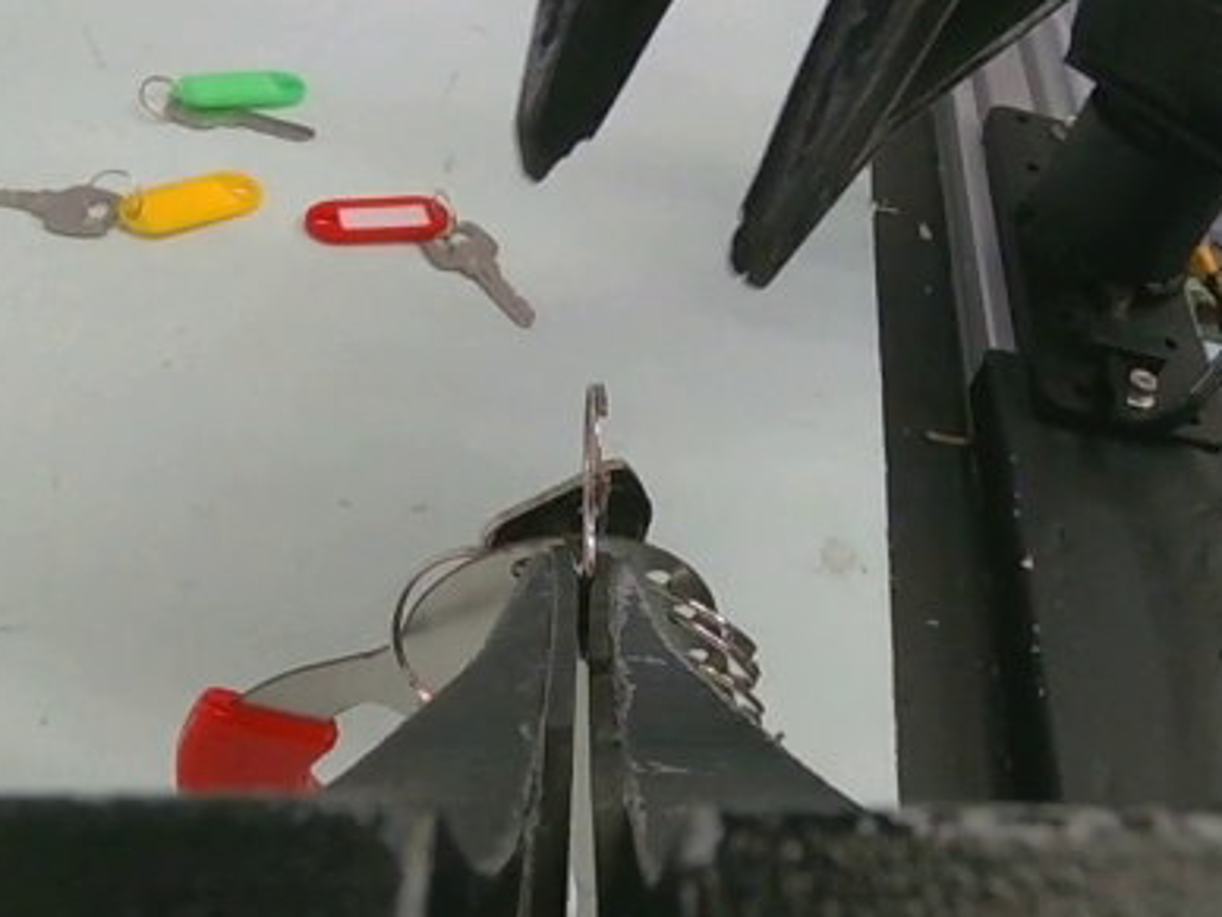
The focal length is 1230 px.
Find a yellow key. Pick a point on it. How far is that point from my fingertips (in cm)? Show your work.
Where the fingertips would meet: at (581, 578), depth ≈ 14.9 cm
Yellow key: at (168, 209), depth ≈ 40.1 cm
Forward = object depth − fingertip depth = 40.1 − 14.9 = 25.2 cm
Right of the fingertips ≈ -13.8 cm
Down from the fingertips ≈ -9.0 cm
Total distance = √(forward² + right² + down²) = √(25.2² + (-13.8)² + (-9.0)²) = 30.1 cm
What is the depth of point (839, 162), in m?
0.14
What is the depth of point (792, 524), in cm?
36.5
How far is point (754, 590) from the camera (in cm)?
34.4
